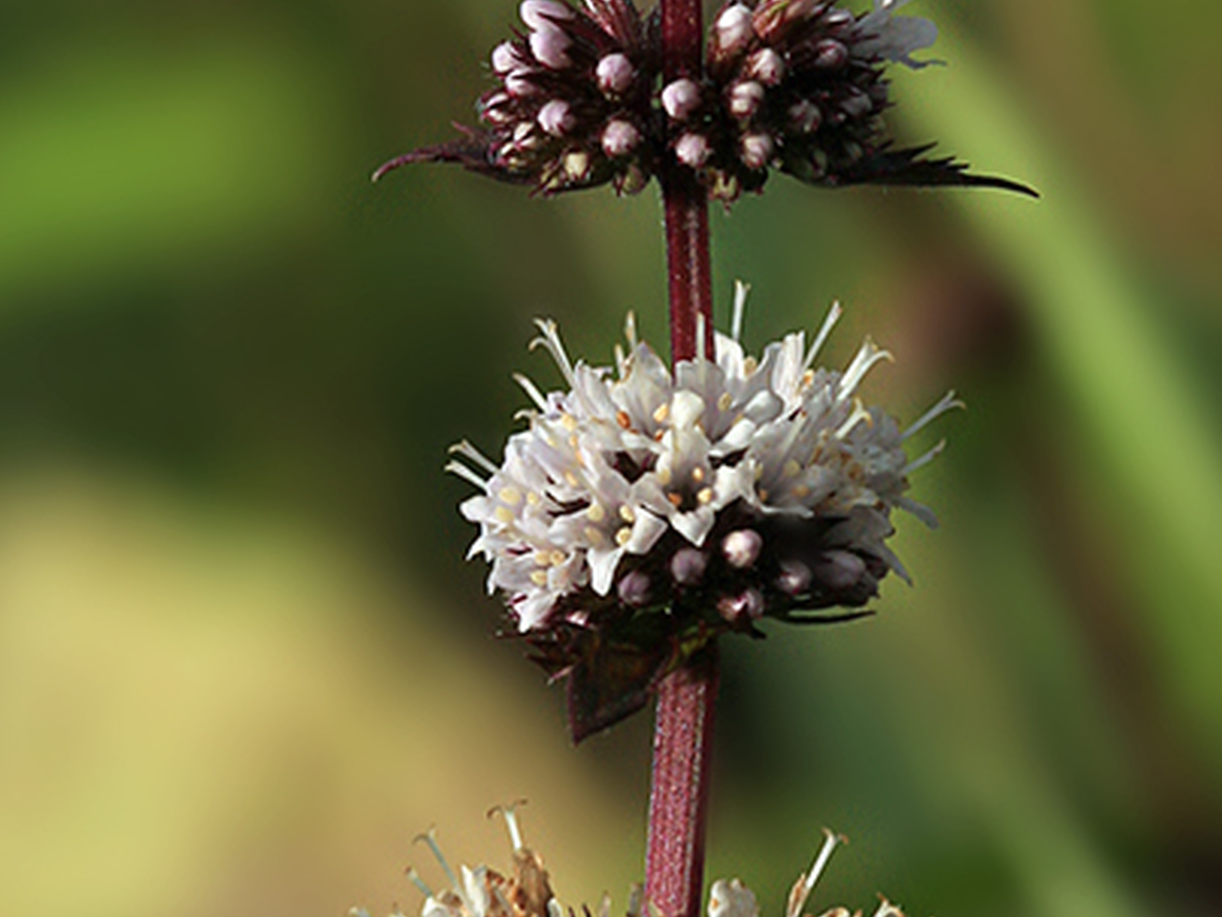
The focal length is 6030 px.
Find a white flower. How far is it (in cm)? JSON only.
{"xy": [694, 482], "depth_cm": 22.3}
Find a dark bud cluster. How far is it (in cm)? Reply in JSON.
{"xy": [700, 116], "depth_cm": 22.3}
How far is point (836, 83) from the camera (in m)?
0.226
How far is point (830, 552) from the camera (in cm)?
22.4
